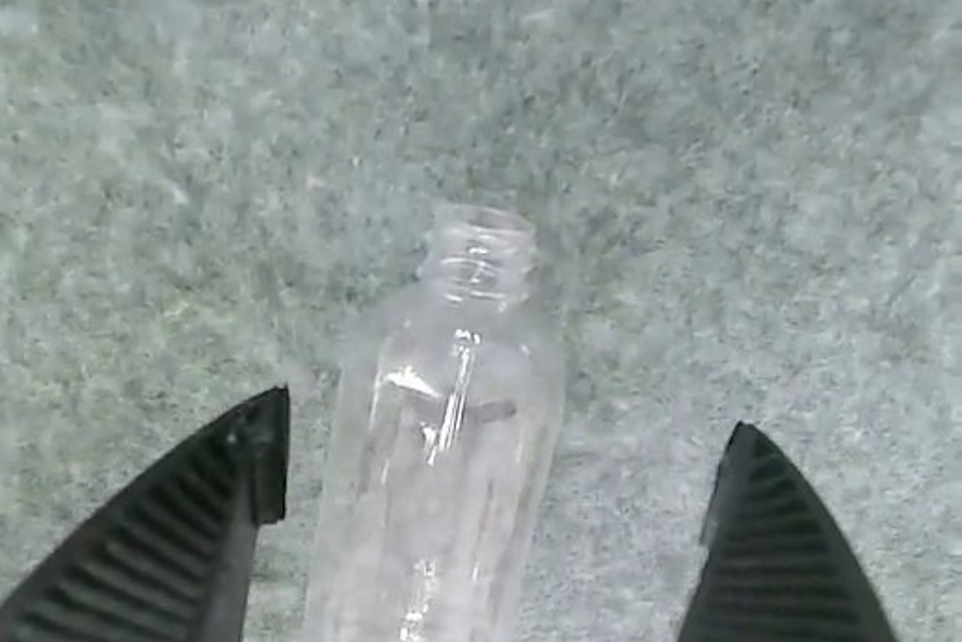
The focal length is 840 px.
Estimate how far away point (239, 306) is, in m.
0.171
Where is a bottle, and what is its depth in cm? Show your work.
Location: (447, 414)
Edge pixels: (328, 458), (541, 493)
Size in pixels = sqrt((541 - 328)^2 + (493 - 458)^2) = 216 px
Real size ≈ 5.0 cm
Distance = focal length * real size / size in pixels = 840 * 5.0 / 216 = 19.4 cm
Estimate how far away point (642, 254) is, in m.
0.175
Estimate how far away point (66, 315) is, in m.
0.169
